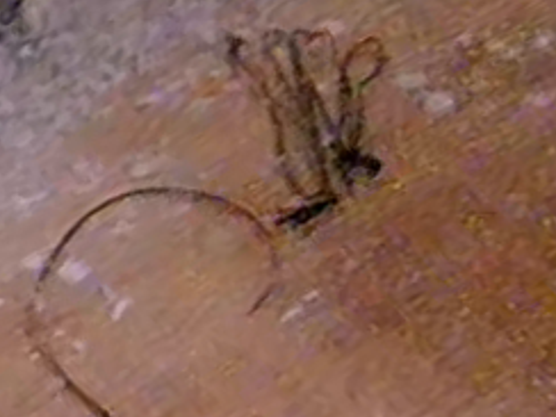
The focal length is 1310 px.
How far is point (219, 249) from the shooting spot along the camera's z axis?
616 millimetres

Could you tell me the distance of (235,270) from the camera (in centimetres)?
60.9

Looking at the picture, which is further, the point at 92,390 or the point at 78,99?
the point at 78,99

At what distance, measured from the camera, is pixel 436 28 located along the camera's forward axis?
754mm

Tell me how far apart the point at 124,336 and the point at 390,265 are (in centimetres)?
13.1

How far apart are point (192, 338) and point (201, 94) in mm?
162

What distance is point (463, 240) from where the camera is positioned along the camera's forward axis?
630 mm

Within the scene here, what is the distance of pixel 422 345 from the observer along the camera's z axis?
582 mm

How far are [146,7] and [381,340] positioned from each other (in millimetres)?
255

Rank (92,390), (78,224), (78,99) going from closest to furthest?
(92,390), (78,224), (78,99)

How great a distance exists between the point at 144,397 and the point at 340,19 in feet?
0.928

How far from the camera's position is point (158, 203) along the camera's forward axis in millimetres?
629

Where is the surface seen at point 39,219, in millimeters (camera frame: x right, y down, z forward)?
(-111, 5, 606)

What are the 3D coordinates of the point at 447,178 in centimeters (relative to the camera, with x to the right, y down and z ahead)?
(8.5, -1.5, 66.9)

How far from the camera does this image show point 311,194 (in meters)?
0.649

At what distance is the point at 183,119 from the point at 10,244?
125mm

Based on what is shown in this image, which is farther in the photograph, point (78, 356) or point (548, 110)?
point (548, 110)

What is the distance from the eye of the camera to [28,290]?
1.894 feet

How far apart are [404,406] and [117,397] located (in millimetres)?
120

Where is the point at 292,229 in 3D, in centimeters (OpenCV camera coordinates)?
(0.7, 1.0, 63.4)

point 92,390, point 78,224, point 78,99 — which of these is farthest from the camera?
point 78,99

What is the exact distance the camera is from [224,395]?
0.554m

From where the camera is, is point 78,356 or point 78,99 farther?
point 78,99
